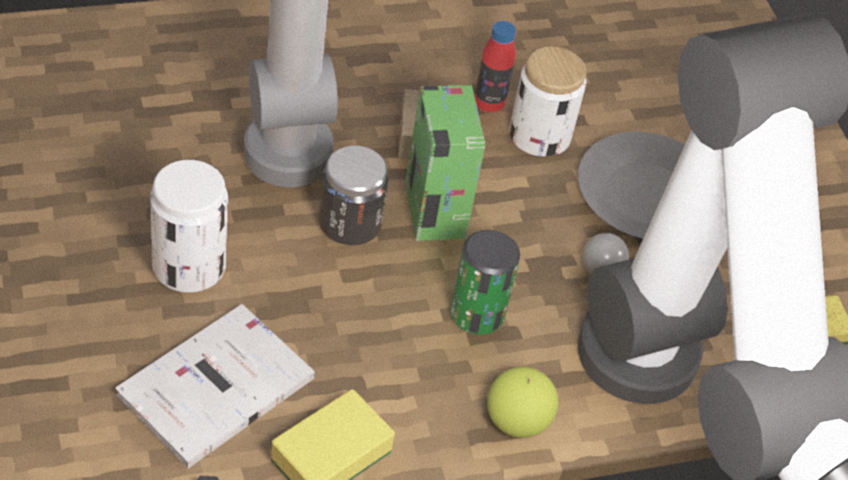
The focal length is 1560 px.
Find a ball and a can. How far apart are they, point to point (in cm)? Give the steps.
Ball: pixel (604, 251), depth ≈ 187.6 cm
Can: pixel (484, 281), depth ≈ 175.8 cm
Offset across the image ≈ 15.3 cm
Depth offset = 187.6 − 175.8 = 11.8 cm
Distance = √(offset across the image² + depth offset²) = √(15.3² + 11.8²) = 19.3 cm
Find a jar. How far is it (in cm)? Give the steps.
Location: (547, 101)
Edges: (534, 154), (561, 48)
Apparent span = √((561 − 534)² + (154 − 48)²) = 109 px
Real span ≈ 14.3 cm
Distance = focal length × real span / apparent span = 1560 × 14.3 / 109 = 204.7 cm
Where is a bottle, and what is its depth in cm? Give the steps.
Location: (496, 68)
Edges: (480, 63), (512, 69)
Apparent span = √((512 − 480)² + (69 − 63)²) = 33 px
Real span ≈ 4.3 cm
Distance = focal length × real span / apparent span = 1560 × 4.3 / 33 = 203.3 cm
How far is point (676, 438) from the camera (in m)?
1.78
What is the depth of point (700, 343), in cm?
182.5
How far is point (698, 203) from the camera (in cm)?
156.0
